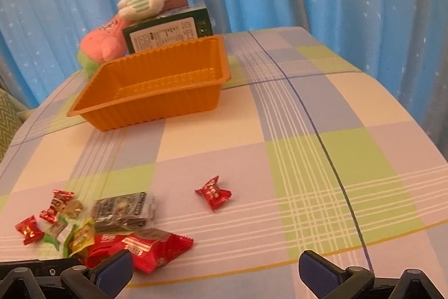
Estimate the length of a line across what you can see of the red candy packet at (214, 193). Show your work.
True span ≈ 2.8 cm
Edges: (206, 183), (222, 203)
Span in pixels = sqrt((222 - 206)^2 + (203 - 183)^2) = 26 px
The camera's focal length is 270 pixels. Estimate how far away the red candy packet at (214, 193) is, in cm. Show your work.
Distance = focal length * true span / span in pixels = 270 * 2.8 / 26 = 29.1 cm
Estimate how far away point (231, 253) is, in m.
0.243
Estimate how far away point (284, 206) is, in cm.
26.7
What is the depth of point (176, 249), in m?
0.246
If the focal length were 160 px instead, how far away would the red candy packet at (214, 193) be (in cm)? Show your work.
Distance = focal length * true span / span in pixels = 160 * 2.8 / 26 = 17.2 cm
